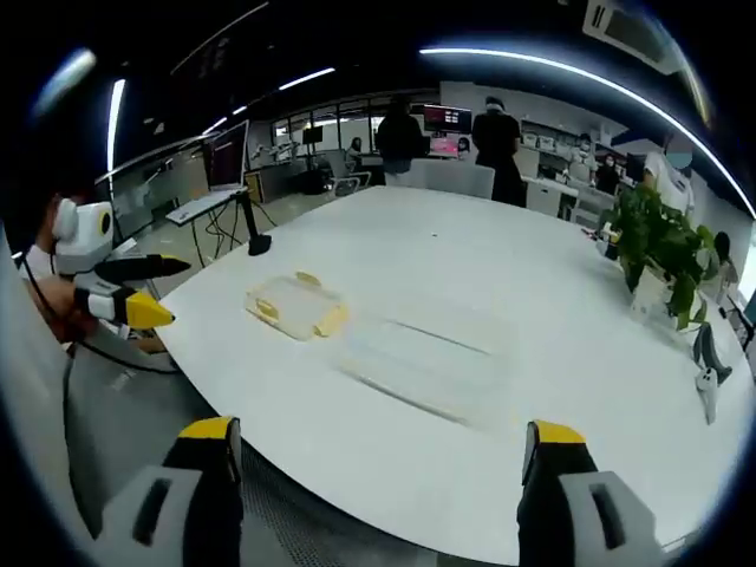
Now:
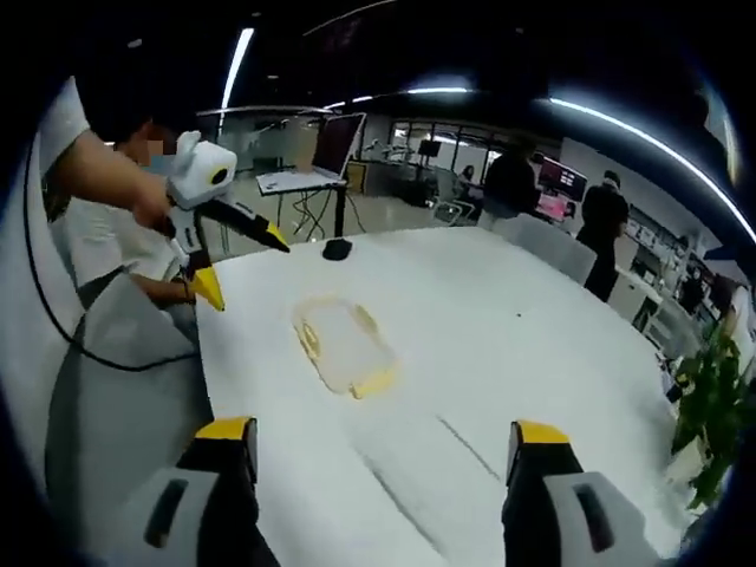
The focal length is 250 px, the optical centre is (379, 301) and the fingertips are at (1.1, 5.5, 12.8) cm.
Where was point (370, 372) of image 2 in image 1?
[326, 314]
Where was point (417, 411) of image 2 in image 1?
[377, 326]
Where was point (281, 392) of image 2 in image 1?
[253, 357]
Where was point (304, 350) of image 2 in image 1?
[263, 322]
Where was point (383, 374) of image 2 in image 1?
[337, 311]
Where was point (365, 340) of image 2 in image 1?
[312, 295]
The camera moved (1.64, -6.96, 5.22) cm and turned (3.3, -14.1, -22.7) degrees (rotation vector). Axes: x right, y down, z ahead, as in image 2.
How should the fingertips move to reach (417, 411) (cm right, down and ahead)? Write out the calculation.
Same point in image 1: (377, 326)
Lens distortion: too large to triangulate
Estimated depth ≈ 28.7 cm
Right of the camera ≈ 4.8 cm
Down from the camera ≈ 13.7 cm
From the fingertips = (right, down, depth) - fingertips = (4.8, 13.7, 28.7) - (1.1, 5.5, 12.8) = (3.7, 8.2, 15.9) cm
Between the fingers? no
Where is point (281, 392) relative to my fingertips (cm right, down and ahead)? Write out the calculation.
Same point in image 1: (253, 357)
Lens distortion: too large to triangulate
Estimated depth ≈ 27.8 cm
Right of the camera ≈ -12.0 cm
Down from the camera ≈ 11.3 cm
From the fingertips = (right, down, depth) - fingertips = (-12.0, 11.3, 27.8) - (1.1, 5.5, 12.8) = (-13.1, 5.8, 15.0) cm
Between the fingers? no
